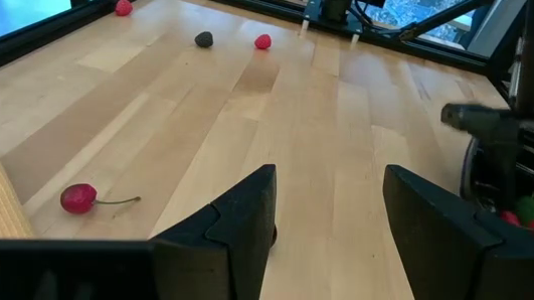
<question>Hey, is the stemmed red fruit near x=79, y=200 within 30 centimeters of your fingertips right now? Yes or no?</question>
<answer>Yes.</answer>
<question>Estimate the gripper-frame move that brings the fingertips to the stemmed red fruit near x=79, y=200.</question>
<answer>The gripper should go 165 millimeters to the left, 78 millimeters down and 102 millimeters forward.</answer>
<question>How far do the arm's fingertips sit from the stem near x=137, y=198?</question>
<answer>Distance is 210 millimeters.</answer>
